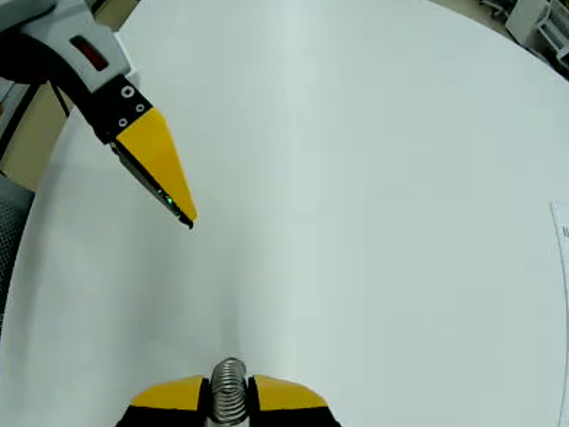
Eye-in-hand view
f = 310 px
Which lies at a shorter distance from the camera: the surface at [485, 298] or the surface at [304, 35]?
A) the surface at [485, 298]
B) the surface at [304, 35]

A) the surface at [485, 298]

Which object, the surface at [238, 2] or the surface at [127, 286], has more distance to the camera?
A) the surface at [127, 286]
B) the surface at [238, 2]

B) the surface at [238, 2]

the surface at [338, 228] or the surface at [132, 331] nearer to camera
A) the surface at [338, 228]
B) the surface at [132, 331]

B) the surface at [132, 331]

